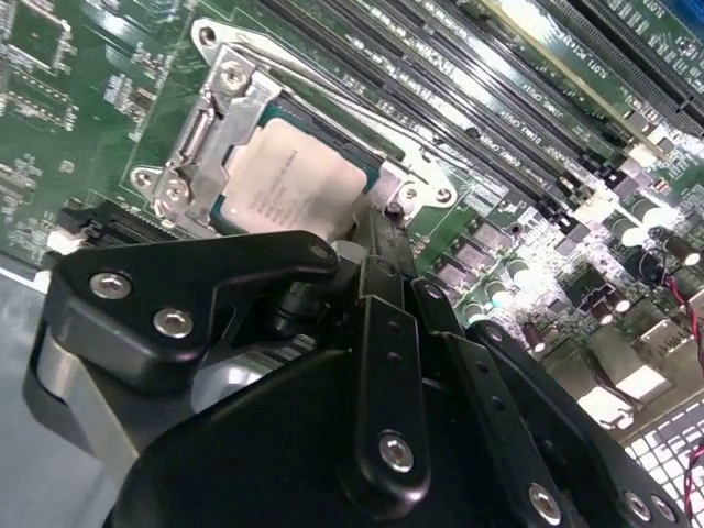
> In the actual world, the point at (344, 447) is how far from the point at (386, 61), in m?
About 0.117 m.
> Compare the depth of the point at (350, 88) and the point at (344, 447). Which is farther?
The point at (350, 88) is deeper.
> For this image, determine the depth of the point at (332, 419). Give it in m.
Around 0.072 m.
